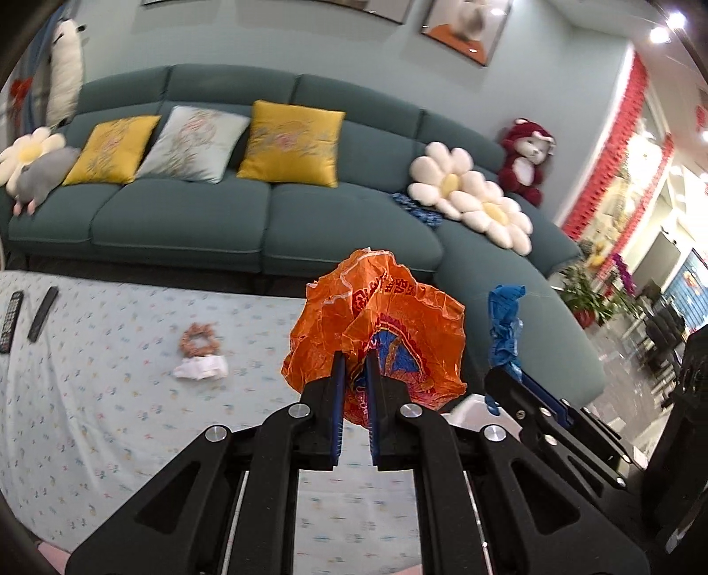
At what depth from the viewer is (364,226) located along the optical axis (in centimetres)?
99.3

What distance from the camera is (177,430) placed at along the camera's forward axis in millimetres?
303

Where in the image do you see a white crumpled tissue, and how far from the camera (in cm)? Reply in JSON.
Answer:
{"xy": [202, 367], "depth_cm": 36.4}

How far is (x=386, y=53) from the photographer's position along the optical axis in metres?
1.09

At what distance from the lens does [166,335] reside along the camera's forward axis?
0.41m

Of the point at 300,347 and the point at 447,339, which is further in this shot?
the point at 447,339

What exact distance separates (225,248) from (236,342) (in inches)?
18.79

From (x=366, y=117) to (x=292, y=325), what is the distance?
3.976 ft

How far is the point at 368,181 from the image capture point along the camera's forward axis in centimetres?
130.3

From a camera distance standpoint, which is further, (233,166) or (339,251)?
(233,166)

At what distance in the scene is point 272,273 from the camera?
0.94 meters

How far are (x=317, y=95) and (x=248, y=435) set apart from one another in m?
1.46

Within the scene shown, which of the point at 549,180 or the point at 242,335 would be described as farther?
the point at 549,180

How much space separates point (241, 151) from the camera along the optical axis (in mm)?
1055

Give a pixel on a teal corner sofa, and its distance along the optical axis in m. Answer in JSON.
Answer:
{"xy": [221, 221], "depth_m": 0.812}

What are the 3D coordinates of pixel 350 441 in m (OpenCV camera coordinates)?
(-0.007, 0.244, 0.384)

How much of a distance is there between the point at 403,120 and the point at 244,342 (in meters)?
1.40

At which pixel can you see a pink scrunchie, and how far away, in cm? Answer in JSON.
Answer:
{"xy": [198, 339], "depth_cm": 42.7}

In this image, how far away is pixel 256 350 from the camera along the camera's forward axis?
1.503 ft

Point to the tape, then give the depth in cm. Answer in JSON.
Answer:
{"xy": [505, 327], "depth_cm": 14.8}

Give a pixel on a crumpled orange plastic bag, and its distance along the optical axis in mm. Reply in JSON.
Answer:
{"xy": [381, 319], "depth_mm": 132}

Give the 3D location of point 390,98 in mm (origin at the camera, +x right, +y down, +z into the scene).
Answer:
(197, -1033, 1226)
